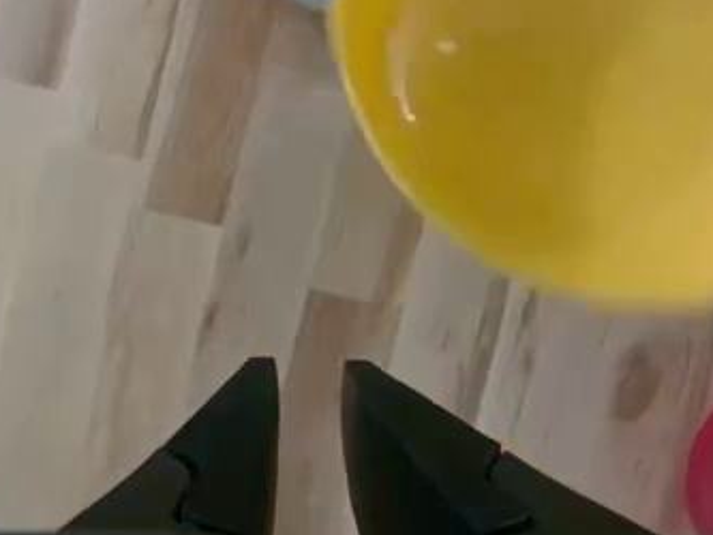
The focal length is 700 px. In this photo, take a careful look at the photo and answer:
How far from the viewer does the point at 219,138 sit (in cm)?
31.4

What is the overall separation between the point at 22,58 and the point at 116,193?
0.255 feet

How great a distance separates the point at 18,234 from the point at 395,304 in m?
0.178

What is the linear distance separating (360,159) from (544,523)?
268mm

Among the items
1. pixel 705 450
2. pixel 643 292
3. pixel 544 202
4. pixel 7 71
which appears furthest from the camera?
pixel 705 450

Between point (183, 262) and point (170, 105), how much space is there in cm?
7.2

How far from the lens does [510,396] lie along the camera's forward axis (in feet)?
1.065

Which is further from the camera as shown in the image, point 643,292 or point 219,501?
point 643,292

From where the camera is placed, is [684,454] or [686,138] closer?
[686,138]

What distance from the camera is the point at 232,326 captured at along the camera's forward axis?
31.4 cm

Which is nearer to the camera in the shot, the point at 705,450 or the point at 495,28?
the point at 495,28

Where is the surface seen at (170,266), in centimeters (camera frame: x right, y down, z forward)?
(-8.6, -0.1, 31.1)

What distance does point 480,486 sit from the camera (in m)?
0.068

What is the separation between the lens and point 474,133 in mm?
164

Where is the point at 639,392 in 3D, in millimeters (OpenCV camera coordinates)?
(124, 56, 330)

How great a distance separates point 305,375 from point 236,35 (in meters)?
0.159

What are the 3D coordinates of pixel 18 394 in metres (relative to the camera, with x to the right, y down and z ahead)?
(-0.159, 0.060, 0.305)

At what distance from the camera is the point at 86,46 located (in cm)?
30.8

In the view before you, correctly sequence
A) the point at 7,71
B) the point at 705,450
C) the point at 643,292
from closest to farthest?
1. the point at 643,292
2. the point at 7,71
3. the point at 705,450

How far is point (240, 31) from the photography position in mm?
315

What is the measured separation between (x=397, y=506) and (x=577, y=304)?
272 millimetres

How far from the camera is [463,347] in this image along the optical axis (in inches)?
12.71

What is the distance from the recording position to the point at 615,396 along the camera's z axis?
0.329 m
